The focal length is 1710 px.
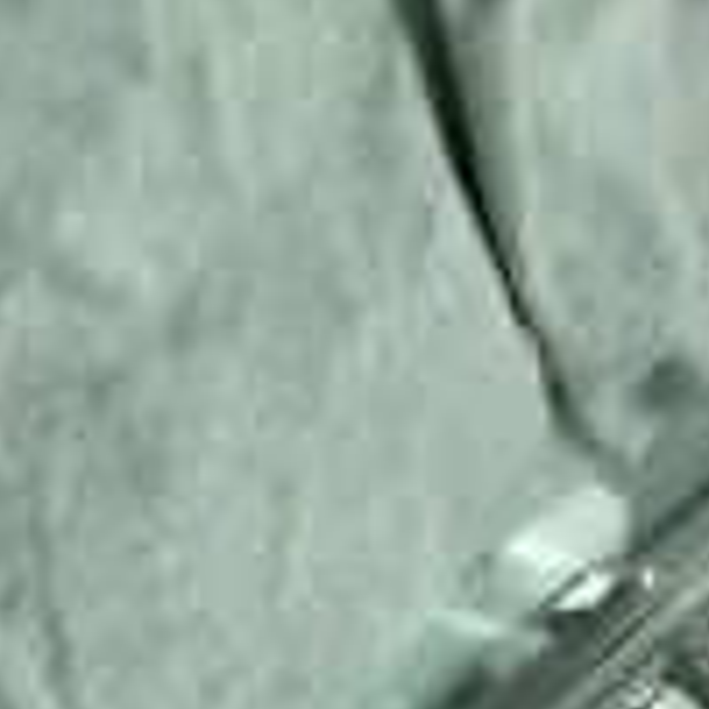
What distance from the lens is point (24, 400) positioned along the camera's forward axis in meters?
0.307

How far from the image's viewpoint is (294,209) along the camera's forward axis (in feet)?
1.149

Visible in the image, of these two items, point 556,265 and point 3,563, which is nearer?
point 3,563

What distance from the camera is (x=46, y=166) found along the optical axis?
0.294 m

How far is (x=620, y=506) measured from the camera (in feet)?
1.771

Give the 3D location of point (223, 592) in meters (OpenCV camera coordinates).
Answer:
(-0.029, 0.052, 0.371)

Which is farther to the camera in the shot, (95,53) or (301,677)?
(301,677)

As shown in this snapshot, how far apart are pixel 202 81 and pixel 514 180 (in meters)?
0.107

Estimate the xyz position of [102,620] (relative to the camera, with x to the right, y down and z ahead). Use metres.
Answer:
(-0.051, 0.054, 0.341)

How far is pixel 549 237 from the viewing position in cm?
43.1

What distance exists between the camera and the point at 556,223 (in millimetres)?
432

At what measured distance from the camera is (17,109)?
0.286 meters

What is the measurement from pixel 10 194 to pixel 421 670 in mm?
226

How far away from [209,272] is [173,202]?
19mm

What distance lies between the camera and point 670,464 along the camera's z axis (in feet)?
1.838

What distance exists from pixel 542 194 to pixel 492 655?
0.498 feet

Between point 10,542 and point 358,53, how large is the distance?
0.121 metres

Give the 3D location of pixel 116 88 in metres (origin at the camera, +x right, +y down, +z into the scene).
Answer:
(-0.042, -0.046, 0.302)

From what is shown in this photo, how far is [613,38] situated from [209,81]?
141 millimetres

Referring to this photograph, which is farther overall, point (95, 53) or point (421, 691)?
point (421, 691)

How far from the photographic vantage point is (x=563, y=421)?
0.487 m
